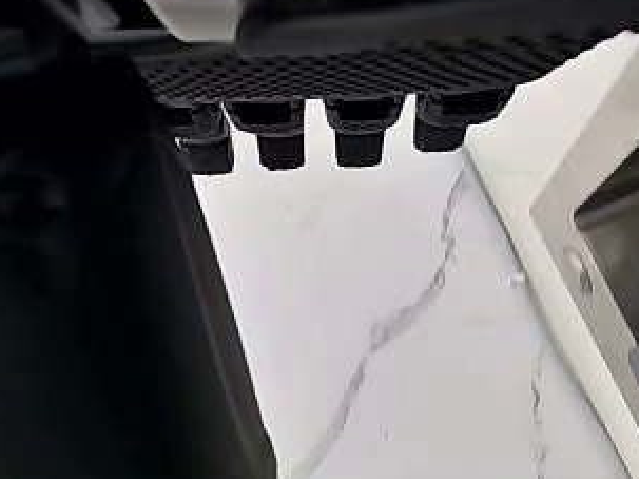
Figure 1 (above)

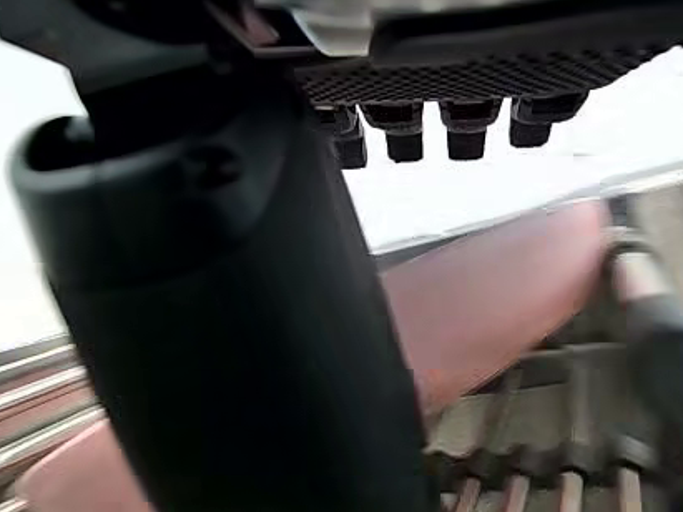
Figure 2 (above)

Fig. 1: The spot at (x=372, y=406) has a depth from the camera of 50 cm.
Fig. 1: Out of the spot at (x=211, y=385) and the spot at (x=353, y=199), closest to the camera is the spot at (x=211, y=385).
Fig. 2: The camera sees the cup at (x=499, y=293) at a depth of 14 cm.
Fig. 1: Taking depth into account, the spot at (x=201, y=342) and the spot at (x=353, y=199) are 48 cm apart.
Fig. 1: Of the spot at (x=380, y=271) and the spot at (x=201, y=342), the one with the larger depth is the spot at (x=380, y=271).
